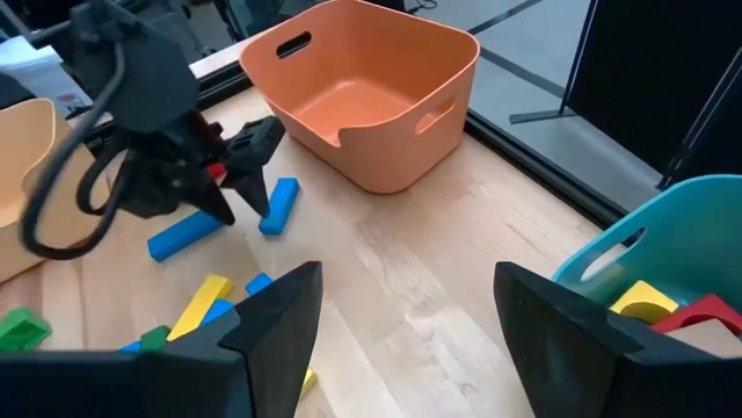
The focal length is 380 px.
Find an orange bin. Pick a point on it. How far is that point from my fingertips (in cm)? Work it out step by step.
Where the fingertips would meet: pixel (410, 274), depth ≈ 10.9 cm
Orange bin: pixel (359, 70), depth ≈ 57.2 cm
Forward = object depth − fingertip depth = 57.2 − 10.9 = 46.3 cm
Right of the fingertips ≈ -3.2 cm
Down from the fingertips ≈ -23.2 cm
Total distance = √(forward² + right² + down²) = √(46.3² + (-3.2)² + (-23.2)²) = 51.9 cm
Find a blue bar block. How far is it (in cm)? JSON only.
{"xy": [284, 193], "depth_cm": 44.8}
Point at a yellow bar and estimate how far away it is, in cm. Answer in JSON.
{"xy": [215, 288], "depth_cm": 38.3}
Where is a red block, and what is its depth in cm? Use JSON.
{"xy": [710, 308], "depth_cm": 27.1}
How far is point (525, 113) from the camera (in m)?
1.69
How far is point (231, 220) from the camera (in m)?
0.42
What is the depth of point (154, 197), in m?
0.30
